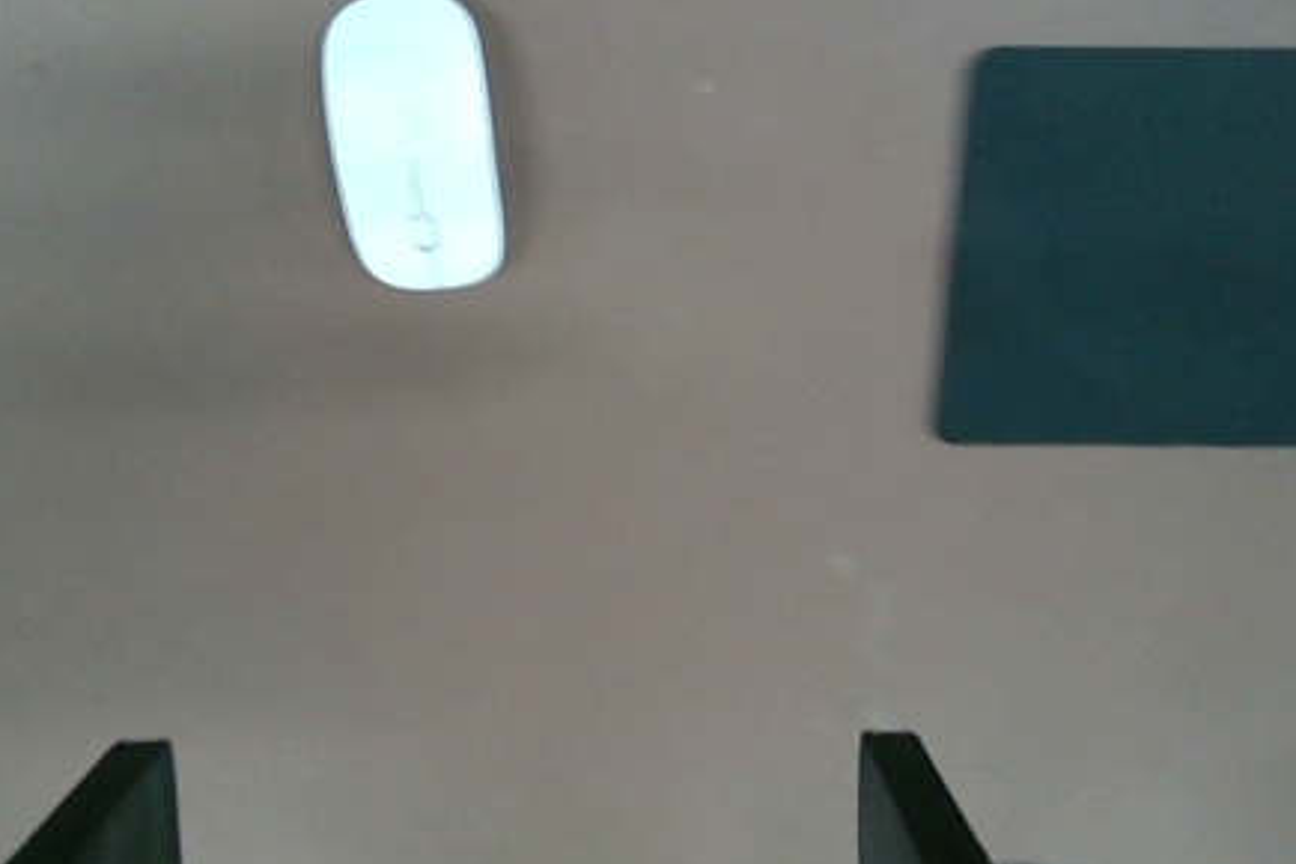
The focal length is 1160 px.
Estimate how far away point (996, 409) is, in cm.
47.5
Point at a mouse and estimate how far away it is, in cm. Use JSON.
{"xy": [403, 67], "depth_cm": 41.9}
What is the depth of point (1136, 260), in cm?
45.0
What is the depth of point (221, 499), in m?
0.50
